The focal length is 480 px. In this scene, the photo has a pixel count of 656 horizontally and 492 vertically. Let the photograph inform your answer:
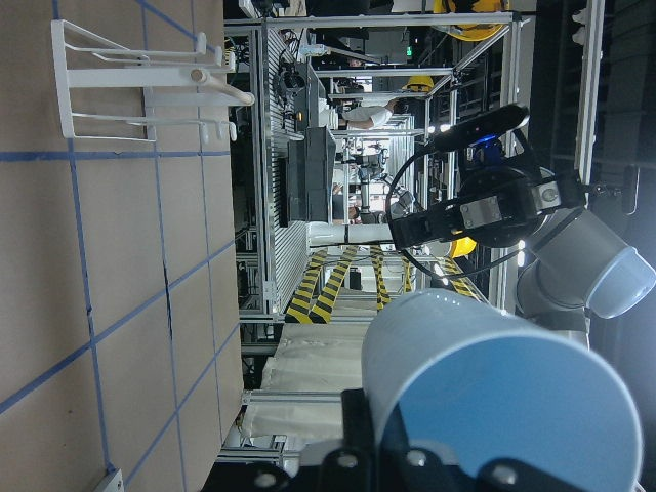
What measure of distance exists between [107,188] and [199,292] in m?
0.42

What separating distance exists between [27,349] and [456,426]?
48.0cm

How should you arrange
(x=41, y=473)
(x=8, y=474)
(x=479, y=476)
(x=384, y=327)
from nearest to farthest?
(x=479, y=476) → (x=384, y=327) → (x=8, y=474) → (x=41, y=473)

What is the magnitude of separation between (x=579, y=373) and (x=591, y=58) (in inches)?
49.92

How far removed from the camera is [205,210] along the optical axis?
1077 mm

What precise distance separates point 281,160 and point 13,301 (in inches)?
63.19

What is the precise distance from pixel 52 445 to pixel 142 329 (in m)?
0.25

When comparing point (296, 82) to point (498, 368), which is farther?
point (296, 82)

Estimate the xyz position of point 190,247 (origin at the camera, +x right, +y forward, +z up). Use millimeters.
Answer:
(-290, 980, 1)

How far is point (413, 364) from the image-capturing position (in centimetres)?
13.7

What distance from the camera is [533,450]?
0.582 ft

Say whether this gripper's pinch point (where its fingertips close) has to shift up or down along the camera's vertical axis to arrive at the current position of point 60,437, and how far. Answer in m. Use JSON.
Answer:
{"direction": "down", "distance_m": 0.165}

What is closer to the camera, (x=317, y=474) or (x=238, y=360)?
(x=317, y=474)

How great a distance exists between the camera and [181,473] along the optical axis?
3.063ft

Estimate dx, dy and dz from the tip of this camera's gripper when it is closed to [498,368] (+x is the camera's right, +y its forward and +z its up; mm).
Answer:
(57, 36, 8)

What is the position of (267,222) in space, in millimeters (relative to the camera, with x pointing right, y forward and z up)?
(-252, 1877, 99)

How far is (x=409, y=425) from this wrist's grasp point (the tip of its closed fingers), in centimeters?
3.7

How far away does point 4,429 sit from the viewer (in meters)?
0.47

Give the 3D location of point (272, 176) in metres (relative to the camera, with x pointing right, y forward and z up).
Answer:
(-0.236, 1.910, 0.286)

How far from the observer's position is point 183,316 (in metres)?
0.94

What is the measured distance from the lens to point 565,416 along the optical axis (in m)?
0.17

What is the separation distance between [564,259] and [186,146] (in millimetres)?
734

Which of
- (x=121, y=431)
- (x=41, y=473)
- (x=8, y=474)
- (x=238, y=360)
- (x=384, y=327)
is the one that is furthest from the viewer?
(x=238, y=360)

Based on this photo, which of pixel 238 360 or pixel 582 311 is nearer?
pixel 582 311

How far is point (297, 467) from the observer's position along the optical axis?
0.12 m

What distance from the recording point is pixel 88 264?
2.011ft

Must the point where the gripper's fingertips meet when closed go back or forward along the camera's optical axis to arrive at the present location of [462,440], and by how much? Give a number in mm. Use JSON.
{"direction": "forward", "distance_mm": 32}
